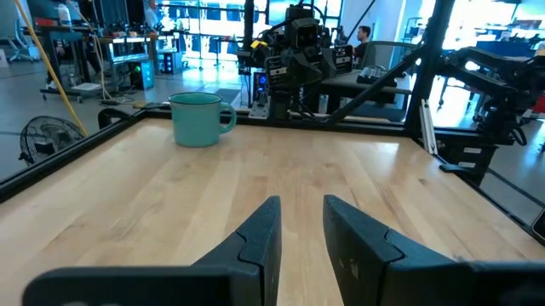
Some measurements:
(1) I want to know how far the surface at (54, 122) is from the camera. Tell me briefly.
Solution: Around 155.6 cm.
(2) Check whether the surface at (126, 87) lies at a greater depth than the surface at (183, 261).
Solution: Yes.
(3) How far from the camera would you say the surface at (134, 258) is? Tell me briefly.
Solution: 29.7 cm from the camera.
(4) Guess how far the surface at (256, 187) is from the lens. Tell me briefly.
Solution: 45.3 cm.
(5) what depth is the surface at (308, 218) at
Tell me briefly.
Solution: It's about 38.5 cm away.
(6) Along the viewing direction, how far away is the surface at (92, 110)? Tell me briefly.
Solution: About 357.4 cm from the camera.
